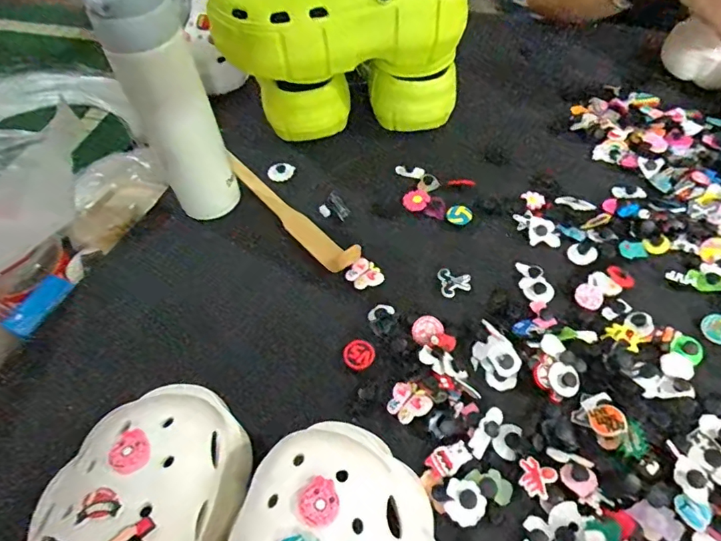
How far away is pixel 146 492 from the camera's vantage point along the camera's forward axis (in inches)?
10.83

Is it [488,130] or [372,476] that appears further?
[488,130]

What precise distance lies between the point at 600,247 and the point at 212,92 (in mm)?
617

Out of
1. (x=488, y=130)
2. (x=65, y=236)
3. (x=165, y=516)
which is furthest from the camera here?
(x=488, y=130)

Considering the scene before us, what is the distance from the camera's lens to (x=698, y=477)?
1.052ft

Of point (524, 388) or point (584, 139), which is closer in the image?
point (524, 388)

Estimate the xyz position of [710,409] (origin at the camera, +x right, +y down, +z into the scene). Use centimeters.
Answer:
(25.7, 10.2, 35.9)

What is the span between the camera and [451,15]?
0.486 metres

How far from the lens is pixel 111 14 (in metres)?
0.370

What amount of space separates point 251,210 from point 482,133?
0.284 metres

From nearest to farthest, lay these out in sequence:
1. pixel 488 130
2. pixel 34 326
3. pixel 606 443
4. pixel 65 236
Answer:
pixel 606 443 → pixel 34 326 → pixel 65 236 → pixel 488 130

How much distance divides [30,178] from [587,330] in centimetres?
61.4

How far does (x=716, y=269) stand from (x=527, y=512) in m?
0.284

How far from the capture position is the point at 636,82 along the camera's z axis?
60.5 centimetres

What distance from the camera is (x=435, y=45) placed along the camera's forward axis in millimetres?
503

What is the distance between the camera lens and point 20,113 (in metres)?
0.822

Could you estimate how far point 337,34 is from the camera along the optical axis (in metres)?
0.469

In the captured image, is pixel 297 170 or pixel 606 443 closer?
pixel 606 443

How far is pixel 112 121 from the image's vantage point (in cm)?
74.9

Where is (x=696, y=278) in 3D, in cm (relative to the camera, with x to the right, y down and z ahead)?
(29.5, 0.7, 43.0)

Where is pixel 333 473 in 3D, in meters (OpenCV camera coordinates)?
(-0.015, 0.114, 0.277)

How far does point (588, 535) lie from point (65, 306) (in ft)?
1.516
